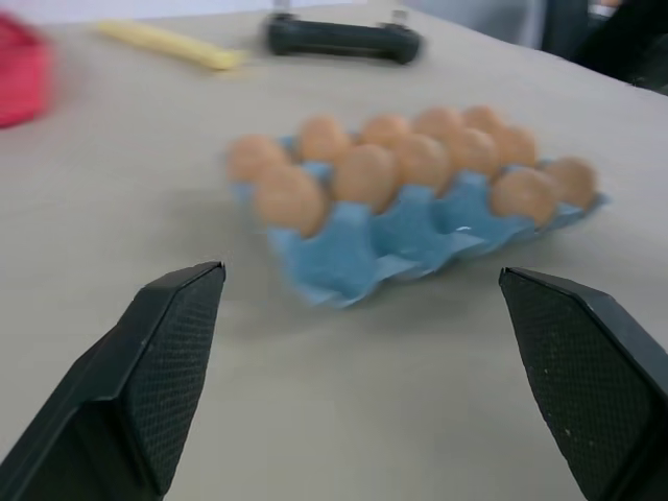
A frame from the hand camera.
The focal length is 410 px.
depth check: the spot at pixel (320, 170) vs the spot at pixel (642, 344), which is farther spot at pixel (320, 170)
Tell me how far into the scene the spot at pixel (501, 211) sits, measured from the camera. In mm, please. Number only. 245
Based on this photo, what's the distance between the spot at pixel (170, 292) and the spot at pixel (501, 211)? In mm, please. Number only. 217
How far apart, point to point, are the spot at pixel (320, 170) and the spot at pixel (642, 344)? In mm, please. Number only. 200
Work out how far the spot at pixel (147, 335) is from the spot at pixel (159, 428). In mm, please. Number only. 16
Quick one: depth of the spot at pixel (170, 292)? In mm, please. Number only. 74
